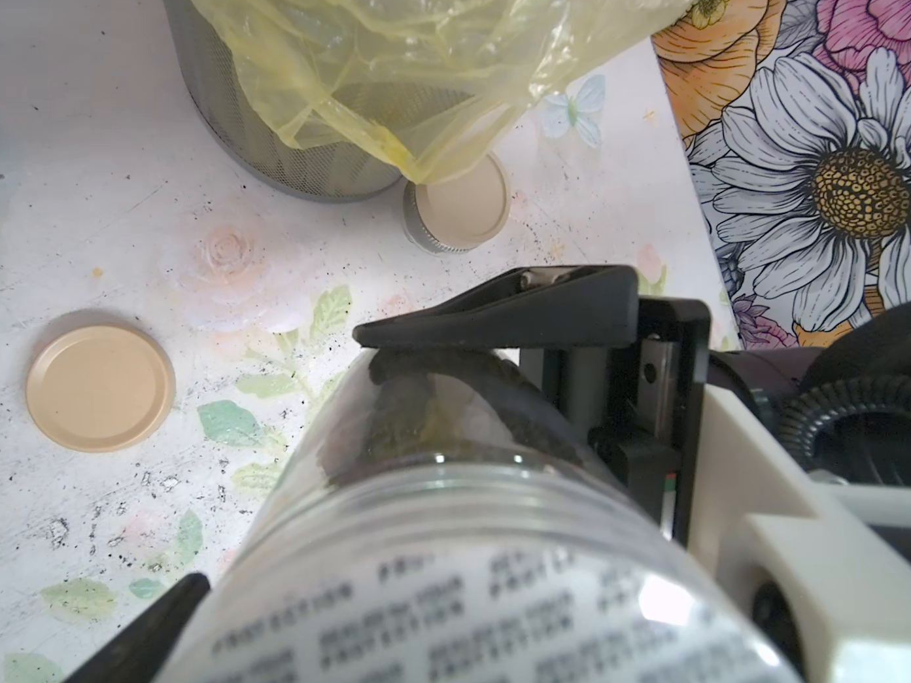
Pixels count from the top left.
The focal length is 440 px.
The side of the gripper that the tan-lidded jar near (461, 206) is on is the right.
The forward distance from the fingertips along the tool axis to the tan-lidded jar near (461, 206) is 29.6 centimeters.
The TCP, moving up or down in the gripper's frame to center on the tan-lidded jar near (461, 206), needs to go 2.7 centimeters up.
